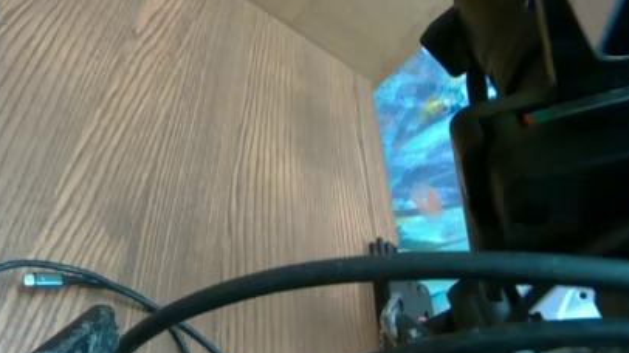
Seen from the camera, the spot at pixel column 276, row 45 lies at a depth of 31.9 inches.
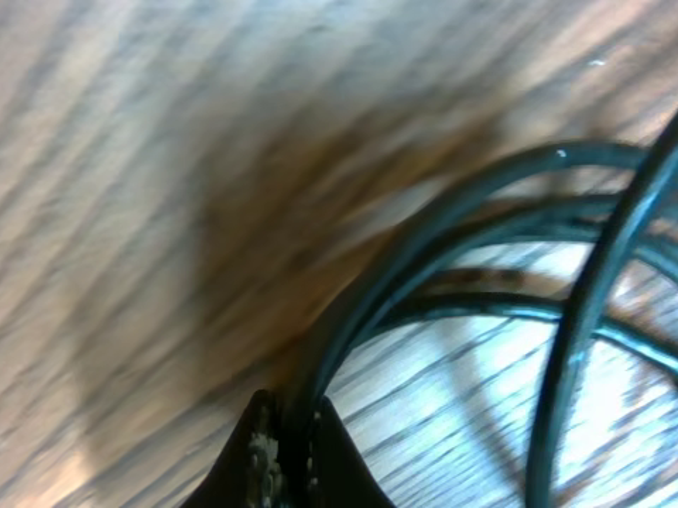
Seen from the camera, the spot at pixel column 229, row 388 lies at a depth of 3.8 inches.
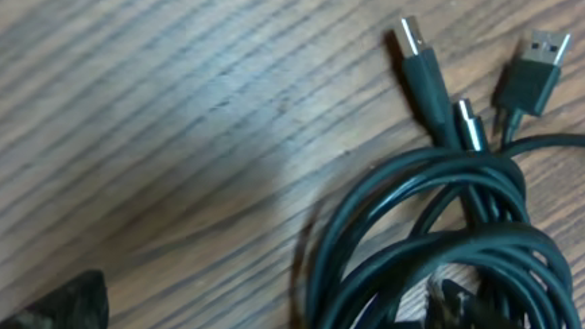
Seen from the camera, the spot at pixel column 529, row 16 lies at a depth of 6.6 inches.
